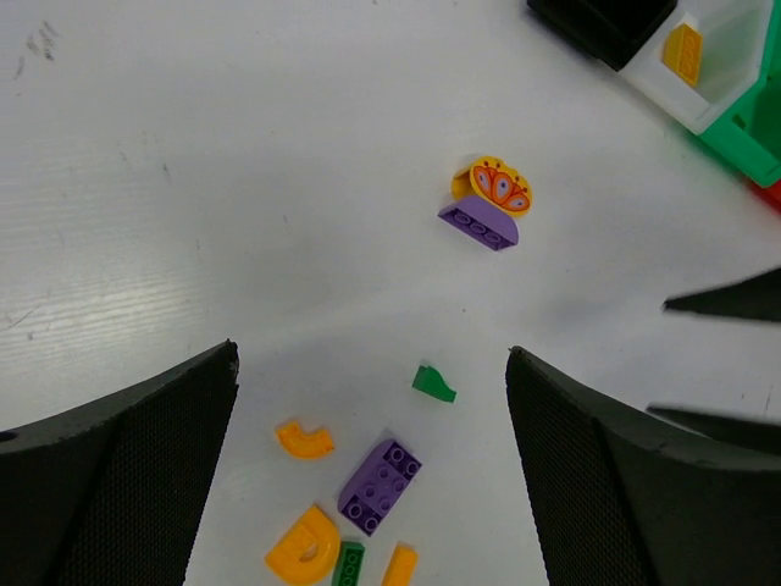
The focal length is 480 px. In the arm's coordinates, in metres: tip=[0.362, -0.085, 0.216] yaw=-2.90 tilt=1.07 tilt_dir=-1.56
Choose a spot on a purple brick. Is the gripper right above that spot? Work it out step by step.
Purple brick: at (478, 219)
Where the gripper would land: (270, 357)
Error right in the image ≈ 0.153 m
Error up in the image ≈ 0.113 m
Image right, in the arm's axes = (cos(yaw), sin(yaw)) = (cos(-2.90), sin(-2.90)) = (-0.971, -0.239)
Image up, in the arm's axes = (-sin(yaw), cos(yaw)) = (0.239, -0.971)
Move = error right × image right + error up × image up = 0.153 × (-0.971, -0.239) + 0.113 × (0.239, -0.971) = (-0.122, -0.146) m
New position = tip + move = (0.362, -0.085) + (-0.122, -0.146) = (0.240, -0.231) m
Length of the move = √((-0.122)² + (-0.146)²) = 0.190 m
Lined up (within 0.02 m)? 0.190 ≥ 0.02, so no
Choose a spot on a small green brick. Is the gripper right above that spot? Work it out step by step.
Small green brick: at (350, 554)
Where the gripper would land: (270, 357)
Error right in the image ≈ 0.063 m
Error up in the image ≈ -0.139 m
Image right, in the arm's axes = (cos(yaw), sin(yaw)) = (cos(-2.90), sin(-2.90)) = (-0.971, -0.239)
Image up, in the arm's axes = (-sin(yaw), cos(yaw)) = (0.239, -0.971)
Move = error right × image right + error up × image up = 0.063 × (-0.971, -0.239) + (-0.139) × (0.239, -0.971) = (-0.094, 0.120) m
New position = tip + move = (0.362, -0.085) + (-0.094, 0.120) = (0.268, 0.035) m
Length of the move = √((-0.094)² + 0.120²) = 0.152 m
Lined up (within 0.02 m)? 0.152 ≥ 0.02, so no
